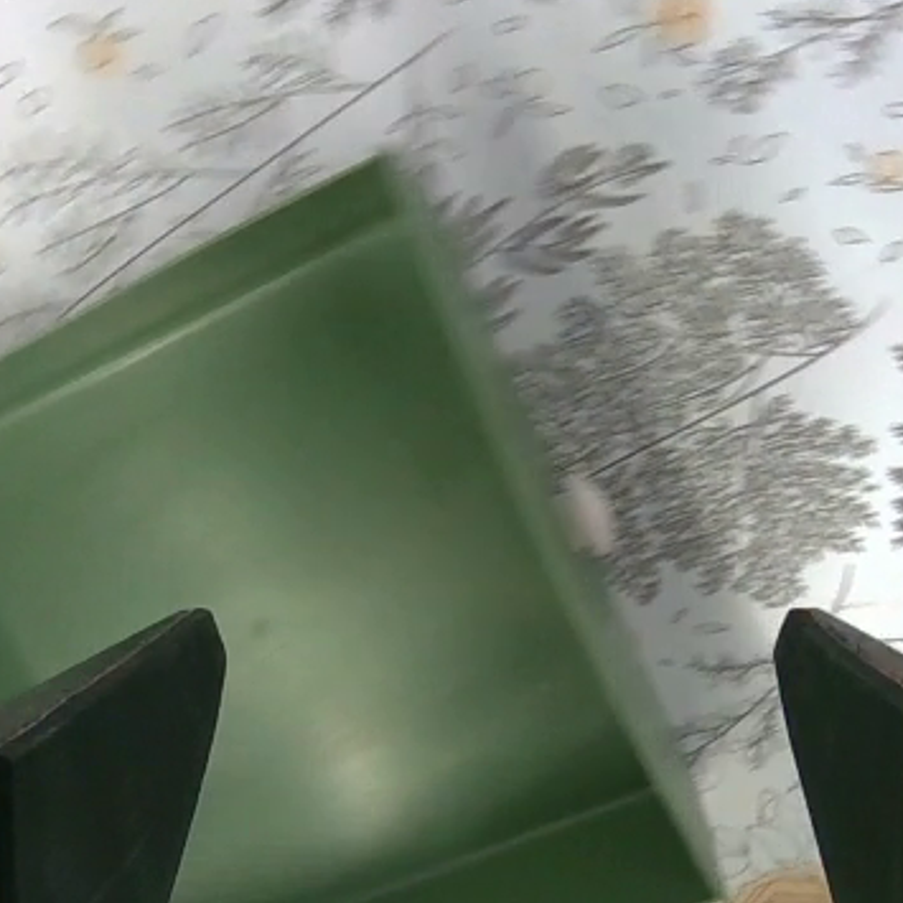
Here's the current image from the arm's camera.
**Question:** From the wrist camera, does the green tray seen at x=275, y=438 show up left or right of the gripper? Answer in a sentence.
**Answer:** Horizontally, the green tray seen at x=275, y=438 is offset from the gripper to the left.

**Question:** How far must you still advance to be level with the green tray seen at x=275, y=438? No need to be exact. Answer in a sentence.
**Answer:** The gripper's remaining advance to be level with the green tray seen at x=275, y=438 is 114mm.

